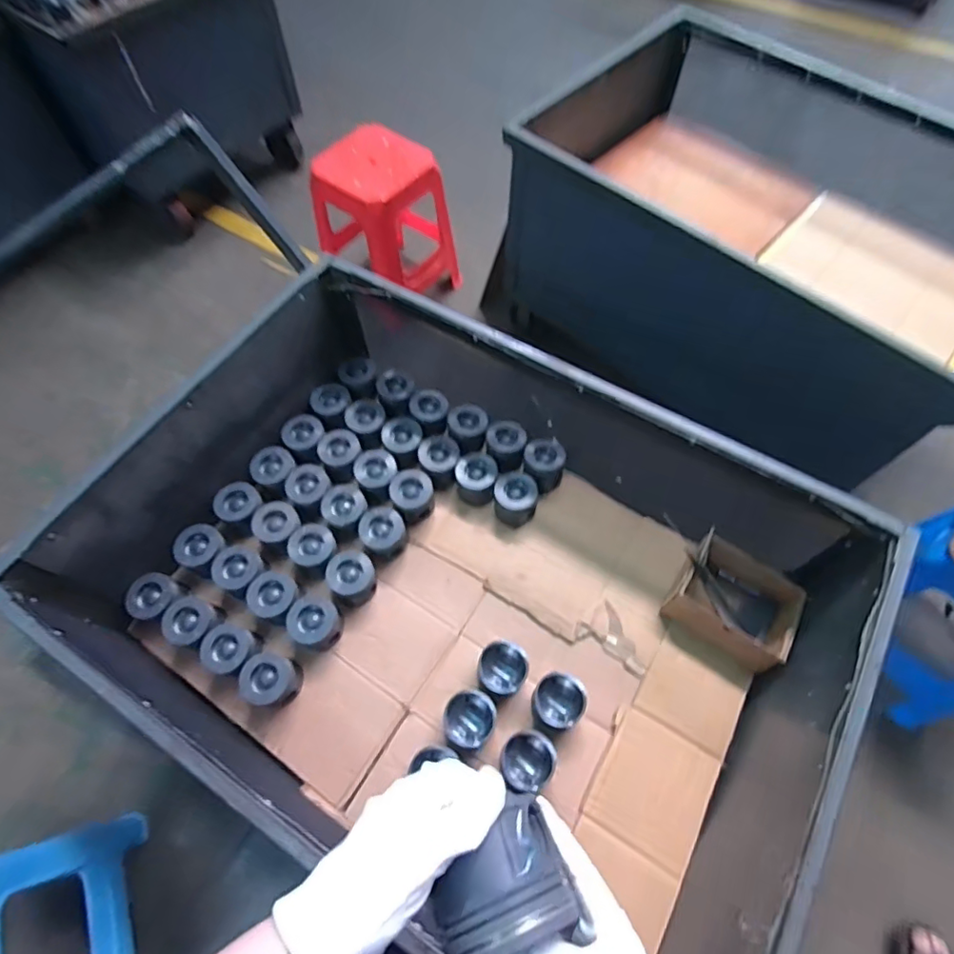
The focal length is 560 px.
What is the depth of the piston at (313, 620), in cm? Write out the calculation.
Endpoints: (285, 623), (342, 623)
Physical size ≈ 10.6 cm
Apparent size = 342 − 285 = 57 px
Distance from the camera = focal length × physical size ÷ apparent size = 560 × 10.6 ÷ 57 = 104.1 cm
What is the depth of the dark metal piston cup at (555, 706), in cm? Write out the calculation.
Endpoints: (553, 671), (553, 741)
Physical size ≈ 11.8 cm
Apparent size = 741 − 671 = 70 px
Distance from the camera = focal length × physical size ÷ apparent size = 560 × 11.8 ÷ 70 = 94.4 cm
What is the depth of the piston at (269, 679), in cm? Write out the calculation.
Endpoints: (238, 679), (302, 679)
Physical size ≈ 11.4 cm
Apparent size = 302 − 238 = 64 px
Distance from the camera = focal length × physical size ÷ apparent size = 560 × 11.4 ÷ 64 = 99.8 cm
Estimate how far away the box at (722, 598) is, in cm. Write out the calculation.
Endpoints: (681, 570), (794, 639)
Physical size ≈ 24.5 cm
Apparent size = √((794 − 681)² + (639 − 570)²) = 132 px
Distance from the camera = focal length × physical size ÷ apparent size = 560 × 24.5 ÷ 132 = 103.9 cm
